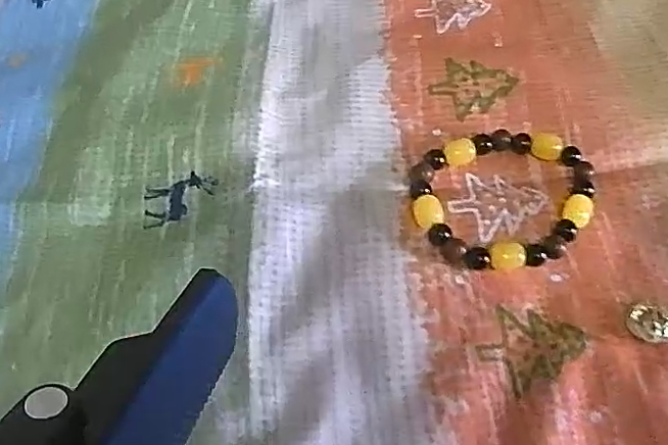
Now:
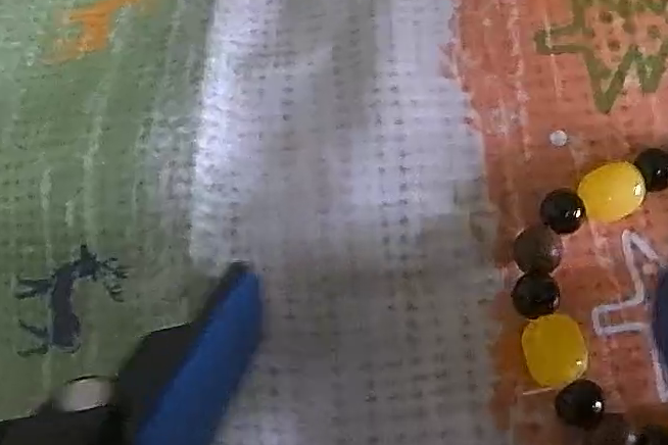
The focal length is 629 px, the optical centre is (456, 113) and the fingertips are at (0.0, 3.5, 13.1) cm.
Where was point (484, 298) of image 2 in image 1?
[397, 196]
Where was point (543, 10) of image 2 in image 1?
[433, 76]
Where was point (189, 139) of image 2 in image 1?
[255, 123]
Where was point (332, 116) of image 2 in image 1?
[326, 119]
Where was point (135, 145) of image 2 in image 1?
[225, 126]
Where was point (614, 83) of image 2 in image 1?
[466, 108]
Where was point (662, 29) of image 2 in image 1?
[493, 84]
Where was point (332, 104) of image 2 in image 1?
[326, 114]
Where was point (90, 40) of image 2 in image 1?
[190, 78]
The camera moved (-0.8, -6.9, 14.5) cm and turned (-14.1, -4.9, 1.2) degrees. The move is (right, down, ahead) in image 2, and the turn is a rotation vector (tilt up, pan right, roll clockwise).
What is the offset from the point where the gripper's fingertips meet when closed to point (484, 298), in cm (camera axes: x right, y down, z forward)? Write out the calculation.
Same point in image 1: (397, 196)
Lens distortion: small
With the camera's turn undone = (397, 196) rotated by (14.1, 4.9, -1.2) degrees = (451, 41)
Disparity in y = 41 - 298 = -257 px
Pixels from centre = 41 - 113 = -72 px
Depth = (focal length × move down - pixels from centre × move ahead) / disparity = (629 × (-6.9) - (-72) × 14.5) / (-257) = (-4340.1 - (-1044)) / (-257) = -3296.1 / (-257) = 12.8 cm
Right of the camera = (x - centre x) × depth / focal length = (484 - 456) × 12.8 / 629 = 0.6 cm
Down from the camera = (y - centre y) × depth / focal length = (298 - 113) × 12.8 / 629 = 3.8 cm
Offset = (right, down, depth) - fingertips = (0.6, 3.8, 12.8) - (0.0, 3.5, 13.1) = (0.6, 0.3, -0.3) cm
Between the fingers? yes
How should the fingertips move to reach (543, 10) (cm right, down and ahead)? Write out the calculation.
Same point in image 1: (433, 76)
Lens distortion: small
With the camera's turn undone = (433, 76) rotated by (14.1, 4.9, -1.2) degrees = (485, -85)
Disparity in y = -85 - 10 = -95 px
Pixels from centre = -85 - 113 = -198 px
Depth = (focal length × move down - pixels from centre × move ahead) / disparity = (629 × (-6.9) - (-198) × 14.5) / (-95) = (-4340.1 - (-2871)) / (-95) = -1469.1 / (-95) = 15.5 cm
Right of the camera = (x - centre x) × depth / focal length = (543 - 456) × 15.5 / 629 = 2.1 cm
Down from the camera = (y - centre y) × depth / focal length = (10 - 113) × 15.5 / 629 = -2.5 cm
Offset = (right, down, depth) - fingertips = (2.1, -2.5, 15.5) - (0.0, 3.5, 13.1) = (2.1, -6.0, 2.4) cm
Between the fingers? no
